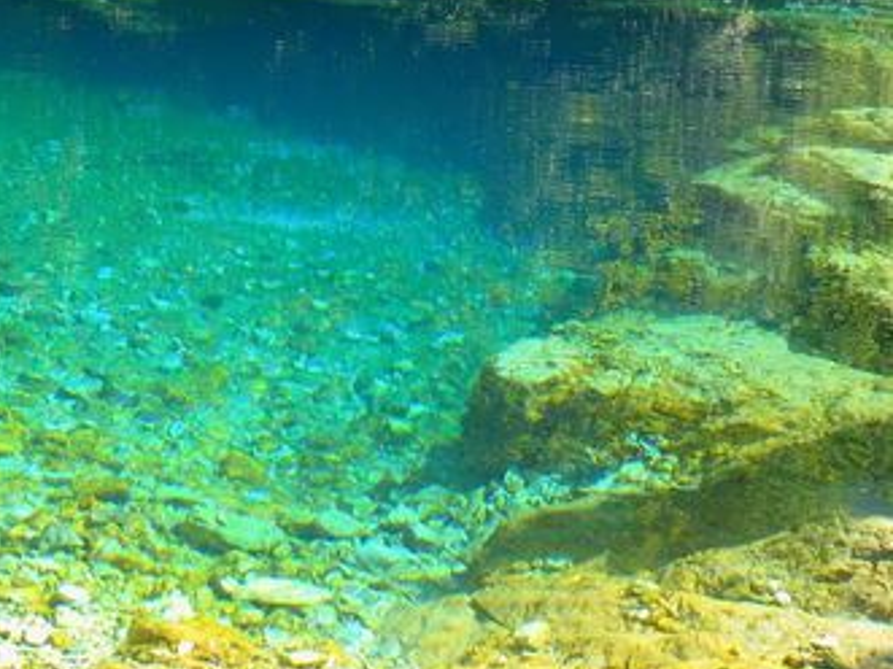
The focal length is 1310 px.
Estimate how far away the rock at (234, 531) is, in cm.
464.1
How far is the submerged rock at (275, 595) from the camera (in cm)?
426.6
